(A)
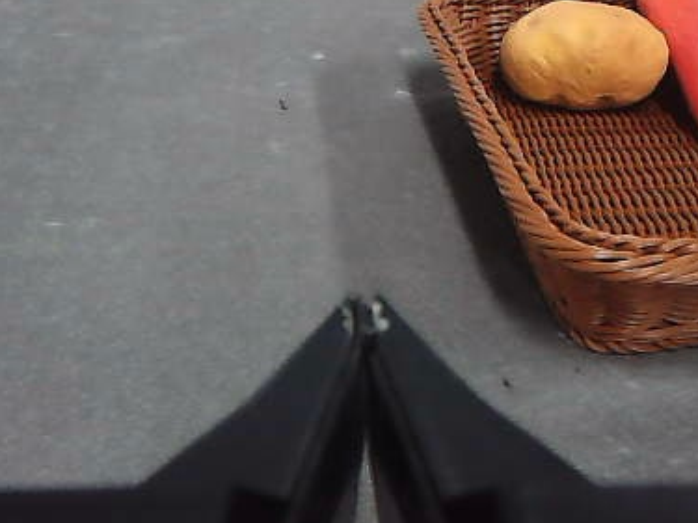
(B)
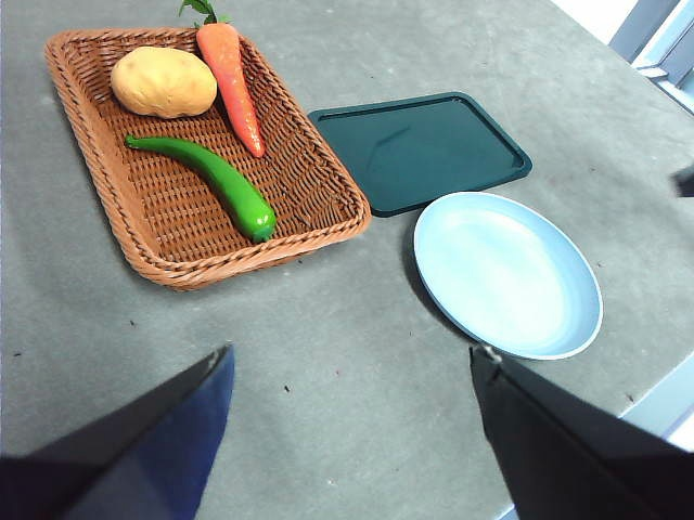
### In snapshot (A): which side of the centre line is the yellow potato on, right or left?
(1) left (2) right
2

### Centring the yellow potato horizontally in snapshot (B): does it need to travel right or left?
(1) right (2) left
1

